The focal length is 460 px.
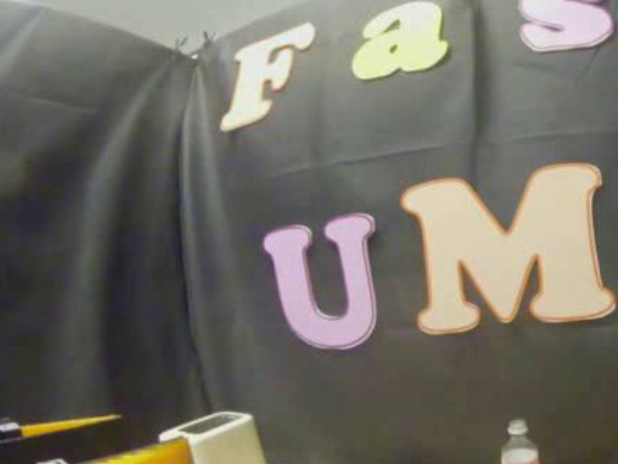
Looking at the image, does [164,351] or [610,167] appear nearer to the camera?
[610,167]

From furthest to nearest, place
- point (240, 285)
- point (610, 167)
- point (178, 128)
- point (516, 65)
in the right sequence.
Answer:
point (178, 128) > point (240, 285) > point (516, 65) > point (610, 167)

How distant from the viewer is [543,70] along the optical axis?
0.77m

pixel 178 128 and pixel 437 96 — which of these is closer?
pixel 437 96

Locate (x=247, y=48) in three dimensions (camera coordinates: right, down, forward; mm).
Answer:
(-245, -610, 1239)

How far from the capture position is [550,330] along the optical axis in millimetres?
689

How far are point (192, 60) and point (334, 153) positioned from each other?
0.81 meters

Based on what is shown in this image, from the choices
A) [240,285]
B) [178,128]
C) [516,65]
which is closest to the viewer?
[516,65]

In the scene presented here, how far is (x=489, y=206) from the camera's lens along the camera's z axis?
78.3cm

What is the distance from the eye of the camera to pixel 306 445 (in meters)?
0.94

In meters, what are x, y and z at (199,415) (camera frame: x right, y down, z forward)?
(-0.341, 0.520, 1.122)

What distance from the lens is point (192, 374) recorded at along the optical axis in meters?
1.16

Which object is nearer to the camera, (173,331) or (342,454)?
(342,454)

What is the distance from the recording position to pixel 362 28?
3.374 feet

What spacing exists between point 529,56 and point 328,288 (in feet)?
2.25

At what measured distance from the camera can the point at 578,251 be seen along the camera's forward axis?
0.68 m

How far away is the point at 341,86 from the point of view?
1.02 meters

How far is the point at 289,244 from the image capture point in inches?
39.42

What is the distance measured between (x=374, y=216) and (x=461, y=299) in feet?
0.86

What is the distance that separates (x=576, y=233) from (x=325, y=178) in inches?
21.33

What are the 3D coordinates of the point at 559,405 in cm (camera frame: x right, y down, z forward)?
(44.3, 36.0, 65.7)

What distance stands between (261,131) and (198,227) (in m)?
0.32

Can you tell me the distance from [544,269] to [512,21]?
0.63 metres
